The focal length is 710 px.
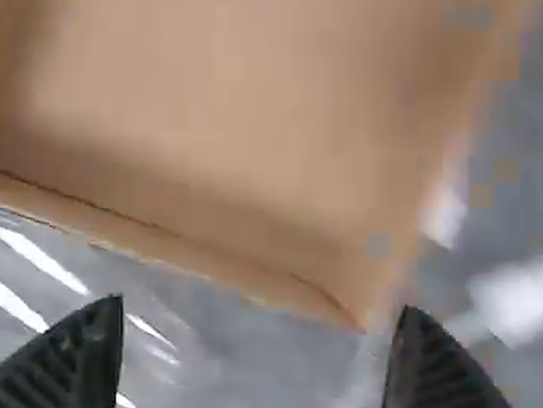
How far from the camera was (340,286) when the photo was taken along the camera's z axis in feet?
0.873

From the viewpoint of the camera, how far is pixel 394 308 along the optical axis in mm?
268

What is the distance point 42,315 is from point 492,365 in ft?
0.551

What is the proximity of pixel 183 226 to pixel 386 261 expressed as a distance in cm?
7.7

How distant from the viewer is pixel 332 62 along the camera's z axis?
26.7cm

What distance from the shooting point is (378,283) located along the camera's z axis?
0.224 metres

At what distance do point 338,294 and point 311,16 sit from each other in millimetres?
102

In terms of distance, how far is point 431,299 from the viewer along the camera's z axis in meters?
0.268

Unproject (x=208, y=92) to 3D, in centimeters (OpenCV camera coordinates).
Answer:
(-2.3, -4.1, 26.1)

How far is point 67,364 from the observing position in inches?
4.14

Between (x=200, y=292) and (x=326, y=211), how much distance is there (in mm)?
55

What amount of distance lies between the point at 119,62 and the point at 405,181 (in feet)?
0.359

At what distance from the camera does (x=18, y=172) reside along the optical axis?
25.3 centimetres

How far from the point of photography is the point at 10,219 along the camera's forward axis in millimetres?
254

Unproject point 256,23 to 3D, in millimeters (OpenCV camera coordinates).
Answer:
(-6, -66, 262)

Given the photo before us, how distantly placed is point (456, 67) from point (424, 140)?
1.05 inches

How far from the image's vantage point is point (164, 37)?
25.8 centimetres

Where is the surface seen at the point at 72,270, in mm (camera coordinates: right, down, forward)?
(-73, 24, 257)
